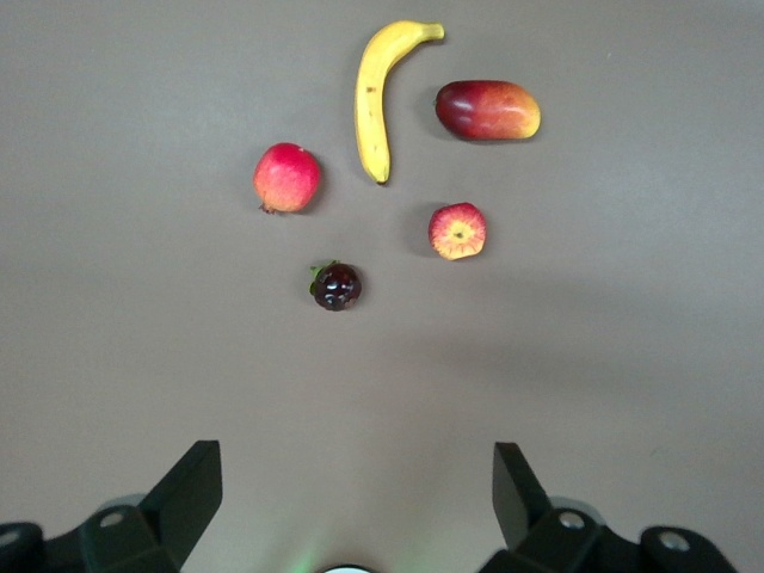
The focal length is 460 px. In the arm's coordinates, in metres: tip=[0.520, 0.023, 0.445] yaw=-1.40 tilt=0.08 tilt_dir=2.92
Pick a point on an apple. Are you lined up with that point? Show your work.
Apple: pixel (456, 230)
Going straight down, the gripper lands at: (388, 283)
Gap right in the picture ≈ 0.081 m
Gap up in the picture ≈ 0.070 m
Picture right, in the arm's axes = (cos(yaw), sin(yaw)) = (cos(-1.40), sin(-1.40)) = (0.170, -0.985)
Picture up, in the arm's axes = (-sin(yaw), cos(yaw)) = (0.985, 0.170)
Move = gap right · picture right + gap up · picture up = 0.081 · (0.170, -0.985) + 0.070 · (0.985, 0.170) = (0.083, -0.068) m
New position = tip + move = (0.520, 0.023) + (0.083, -0.068) = (0.603, -0.045) m
Length of the move = √(0.083² + (-0.068)²) = 0.107 m
Lined up (within 0.02 m)? 0.107 ≥ 0.02, so no
